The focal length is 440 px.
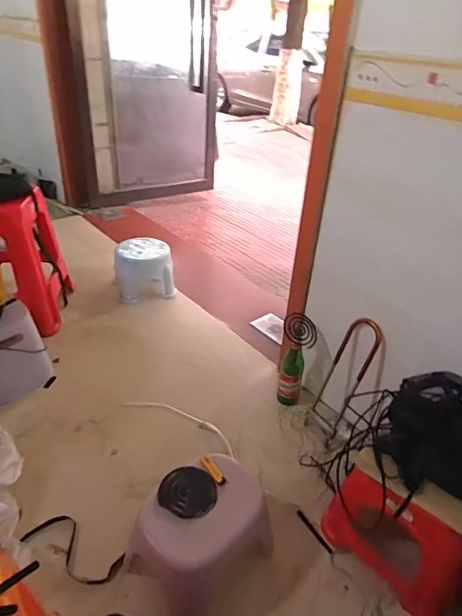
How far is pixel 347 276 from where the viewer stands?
124.3 cm

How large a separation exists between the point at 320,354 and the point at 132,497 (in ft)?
2.254

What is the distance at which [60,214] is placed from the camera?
8.785 feet

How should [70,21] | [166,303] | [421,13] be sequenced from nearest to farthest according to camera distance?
[421,13] → [166,303] → [70,21]

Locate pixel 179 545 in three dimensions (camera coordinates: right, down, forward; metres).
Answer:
(-0.103, 0.480, 0.881)

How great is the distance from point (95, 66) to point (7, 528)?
244.1 cm

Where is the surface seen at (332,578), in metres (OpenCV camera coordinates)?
(0.239, 0.635, 1.027)

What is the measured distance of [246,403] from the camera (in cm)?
146.5

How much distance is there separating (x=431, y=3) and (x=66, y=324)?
5.156ft

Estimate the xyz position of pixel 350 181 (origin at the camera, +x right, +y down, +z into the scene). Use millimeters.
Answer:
(314, -331, 1148)

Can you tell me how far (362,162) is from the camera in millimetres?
1102

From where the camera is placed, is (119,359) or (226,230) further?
(226,230)

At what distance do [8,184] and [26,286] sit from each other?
371mm

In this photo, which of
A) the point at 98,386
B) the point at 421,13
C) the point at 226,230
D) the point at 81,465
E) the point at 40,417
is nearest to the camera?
the point at 421,13

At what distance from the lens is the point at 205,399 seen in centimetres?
148.0

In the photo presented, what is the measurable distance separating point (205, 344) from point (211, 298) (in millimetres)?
713

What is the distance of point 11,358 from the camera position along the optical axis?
1.416 metres

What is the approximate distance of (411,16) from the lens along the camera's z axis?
36.43 inches

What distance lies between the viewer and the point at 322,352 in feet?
4.499

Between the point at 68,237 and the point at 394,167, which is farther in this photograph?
the point at 68,237

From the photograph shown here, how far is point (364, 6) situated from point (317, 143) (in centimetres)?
30.6

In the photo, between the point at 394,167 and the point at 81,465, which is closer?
the point at 394,167

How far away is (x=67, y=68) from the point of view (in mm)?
2482
